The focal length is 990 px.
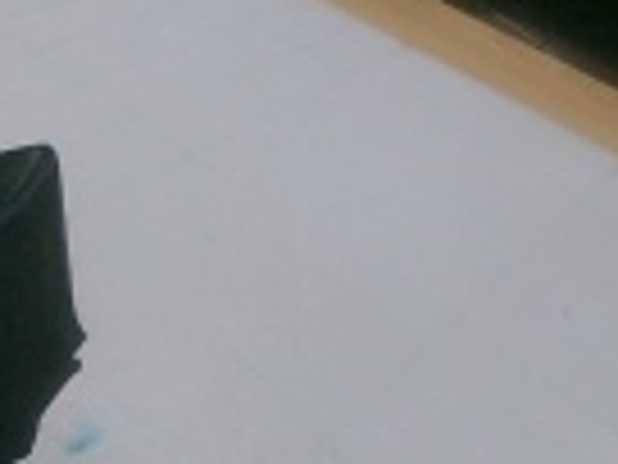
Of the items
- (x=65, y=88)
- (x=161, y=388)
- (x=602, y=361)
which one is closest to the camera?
(x=161, y=388)

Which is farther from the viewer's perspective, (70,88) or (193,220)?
(70,88)

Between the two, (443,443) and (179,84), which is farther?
(179,84)

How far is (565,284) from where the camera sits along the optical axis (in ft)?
1.169

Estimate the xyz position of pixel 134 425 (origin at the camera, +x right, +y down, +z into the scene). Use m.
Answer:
(-0.047, 0.052, 0.276)

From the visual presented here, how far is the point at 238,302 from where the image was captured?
32.0cm

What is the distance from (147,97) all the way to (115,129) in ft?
0.090

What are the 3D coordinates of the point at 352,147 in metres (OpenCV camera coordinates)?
(0.018, -0.034, 0.400)

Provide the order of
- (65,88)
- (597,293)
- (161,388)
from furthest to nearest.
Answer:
1. (65,88)
2. (597,293)
3. (161,388)

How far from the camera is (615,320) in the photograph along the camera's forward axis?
346 millimetres

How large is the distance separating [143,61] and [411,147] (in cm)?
12.0

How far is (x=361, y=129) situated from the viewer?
1.357ft

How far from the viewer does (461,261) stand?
357mm

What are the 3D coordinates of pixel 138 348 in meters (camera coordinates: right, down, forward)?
(-0.050, 0.034, 0.298)

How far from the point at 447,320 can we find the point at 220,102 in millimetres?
142

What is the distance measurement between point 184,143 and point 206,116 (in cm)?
2.3

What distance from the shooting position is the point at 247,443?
27.7cm

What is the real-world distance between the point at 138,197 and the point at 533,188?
0.160 m

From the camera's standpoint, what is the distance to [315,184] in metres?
0.377

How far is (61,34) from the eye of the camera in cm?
42.9

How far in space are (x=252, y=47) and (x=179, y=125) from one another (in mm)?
76

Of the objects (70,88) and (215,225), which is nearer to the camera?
(215,225)

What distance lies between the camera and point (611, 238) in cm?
38.3
